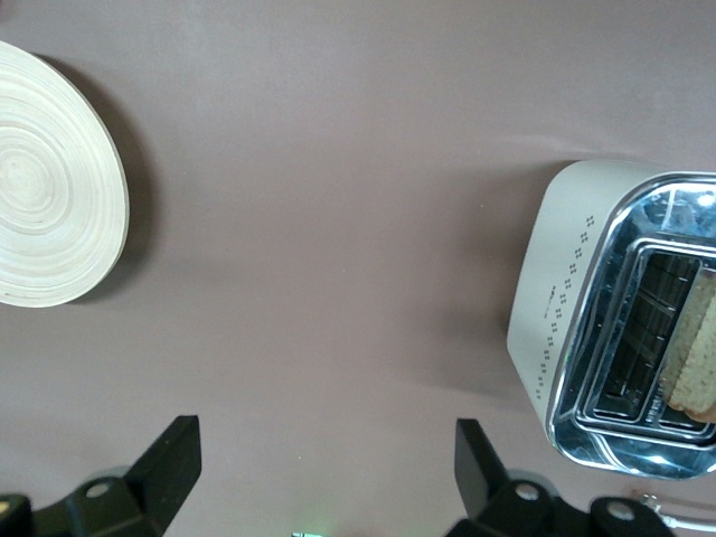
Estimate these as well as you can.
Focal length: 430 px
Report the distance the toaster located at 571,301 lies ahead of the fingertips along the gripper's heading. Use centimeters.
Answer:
18.1 cm
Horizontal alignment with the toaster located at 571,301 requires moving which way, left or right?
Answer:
Right
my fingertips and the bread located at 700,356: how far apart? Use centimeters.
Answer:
29.7 cm
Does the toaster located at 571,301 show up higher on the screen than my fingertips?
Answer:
Yes
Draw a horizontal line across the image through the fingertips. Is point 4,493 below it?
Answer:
Yes
